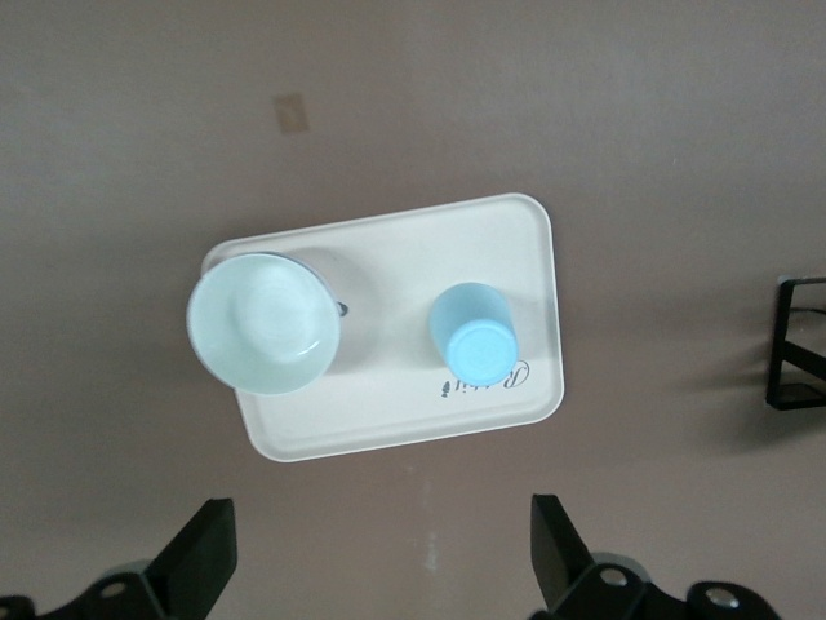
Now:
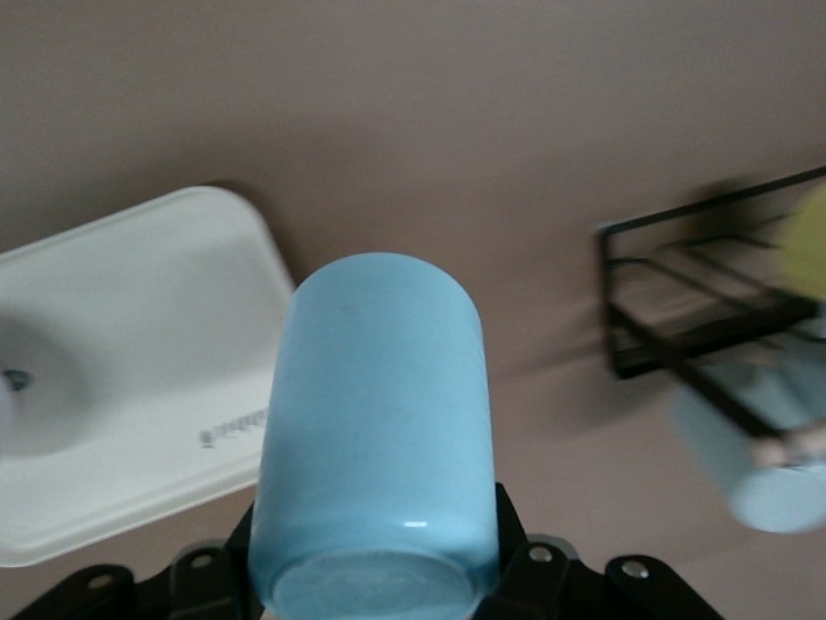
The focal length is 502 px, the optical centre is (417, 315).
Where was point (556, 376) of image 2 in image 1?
[724, 397]
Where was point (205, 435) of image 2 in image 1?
[447, 386]
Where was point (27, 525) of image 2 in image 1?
[294, 430]
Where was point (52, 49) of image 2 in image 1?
[458, 94]
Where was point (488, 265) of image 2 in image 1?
[694, 293]
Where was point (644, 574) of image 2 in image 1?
on the gripper
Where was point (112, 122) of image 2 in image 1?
[475, 143]
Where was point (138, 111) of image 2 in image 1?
[493, 139]
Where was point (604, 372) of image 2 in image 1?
[764, 402]
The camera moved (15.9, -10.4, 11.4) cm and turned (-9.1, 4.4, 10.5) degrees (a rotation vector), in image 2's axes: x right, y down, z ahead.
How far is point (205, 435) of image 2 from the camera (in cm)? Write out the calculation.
In image 1: (447, 386)
Lens distortion: small
Without the rotation = (447, 386) rotated by (9.1, -4.4, -10.5) degrees = (413, 303)
Disparity in x = 413 − 205 = 208 px
Pixels from centre = 413 − 417 = -4 px
Depth = (focal length × move right − pixels from centre × move ahead) / disparity = (502 × 15.9 − (-4) × 11.4) / 208 = (7981.8 − (-45.6)) / 208 = 8027.4 / 208 = 38.6 cm
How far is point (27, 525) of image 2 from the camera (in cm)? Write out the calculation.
In image 1: (294, 430)
Lens distortion: small
Without the rotation = (294, 430) rotated by (9.1, -4.4, -10.5) degrees = (272, 374)
Disparity in x = 272 − 27 = 245 px
Pixels from centre = 272 − 417 = -145 px
Depth = (focal length × move right − pixels from centre × move ahead) / disparity = (502 × 15.9 − (-145) × 11.4) / 245 = (7981.8 − (-1653)) / 245 = 9634.8 / 245 = 39.3 cm
